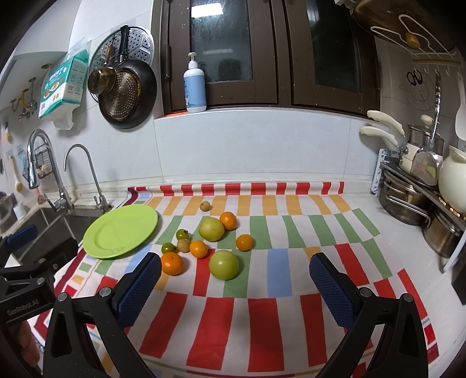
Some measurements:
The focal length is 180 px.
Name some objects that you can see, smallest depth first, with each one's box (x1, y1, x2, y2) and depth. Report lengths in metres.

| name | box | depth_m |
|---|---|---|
| striped tablecloth | [56, 182, 439, 378] | 0.205 |
| green apple | [209, 250, 239, 280] | 0.261 |
| orange tangerine | [161, 252, 183, 276] | 0.271 |
| orange tangerine | [190, 240, 208, 258] | 0.310 |
| small brown fruit | [177, 239, 191, 253] | 0.323 |
| orange tangerine | [235, 234, 254, 252] | 0.323 |
| green apple | [199, 217, 225, 242] | 0.341 |
| small green fruit | [176, 229, 189, 240] | 0.350 |
| orange tangerine | [219, 212, 237, 231] | 0.374 |
| black frying pan | [98, 25, 157, 129] | 0.381 |
| green plate | [83, 204, 158, 259] | 0.386 |
| small brown fruit | [200, 201, 211, 212] | 0.456 |
| silver faucet | [63, 144, 113, 213] | 0.487 |

